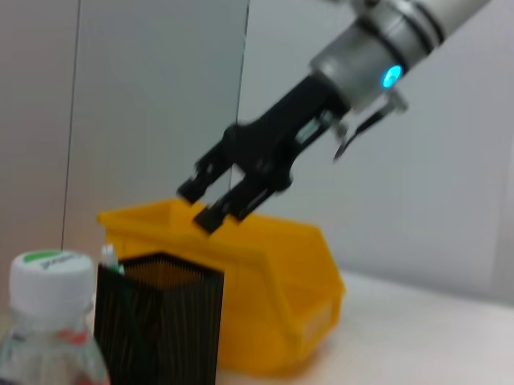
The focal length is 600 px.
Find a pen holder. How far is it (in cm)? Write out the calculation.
Location: (156, 310)
Opposite edges: (95, 319), (220, 319)
Size in pixels = 220 − 95 = 125 px
Physical size ≈ 9.6 cm
Distance = focal length × physical size / size in pixels = 600 × 9.6 / 125 = 46.1 cm
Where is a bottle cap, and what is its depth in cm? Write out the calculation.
Location: (52, 282)
Opposite edges: (10, 284), (92, 284)
Size in pixels = 92 − 10 = 82 px
Physical size ≈ 3.1 cm
Distance = focal length × physical size / size in pixels = 600 × 3.1 / 82 = 22.7 cm
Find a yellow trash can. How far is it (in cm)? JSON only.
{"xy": [268, 302], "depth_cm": 51.1}
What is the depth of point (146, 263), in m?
0.50
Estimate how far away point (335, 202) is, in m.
0.92
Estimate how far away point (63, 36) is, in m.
0.61
